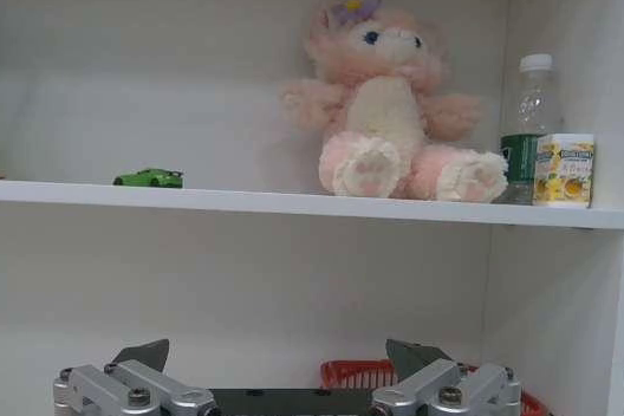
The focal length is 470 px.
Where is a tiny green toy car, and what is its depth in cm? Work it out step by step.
Location: (151, 176)
Edges: (117, 176), (182, 178)
Apparent size = sqrt((182 - 117)^2 + (178 - 176)^2) = 65 px
Actual size: about 7.4 cm
Distance from the camera = focal length * actual size / apparent size = 470 * 7.4 / 65 = 53.5 cm
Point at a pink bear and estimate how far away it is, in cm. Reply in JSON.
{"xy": [379, 69], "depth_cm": 55.6}
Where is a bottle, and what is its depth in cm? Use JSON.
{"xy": [534, 116], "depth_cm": 53.0}
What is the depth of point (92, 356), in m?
0.677
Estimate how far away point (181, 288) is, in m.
0.675
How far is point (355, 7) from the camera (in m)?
0.587
